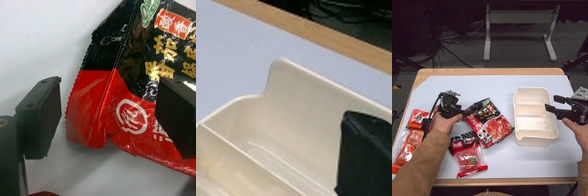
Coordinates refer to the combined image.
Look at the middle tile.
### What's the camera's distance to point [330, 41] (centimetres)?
50 cm

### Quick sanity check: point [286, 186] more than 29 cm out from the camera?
No

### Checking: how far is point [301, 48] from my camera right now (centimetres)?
46 cm

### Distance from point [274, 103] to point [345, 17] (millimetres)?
1723 mm

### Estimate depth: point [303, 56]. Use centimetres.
44 cm

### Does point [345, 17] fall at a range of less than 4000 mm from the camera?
Yes

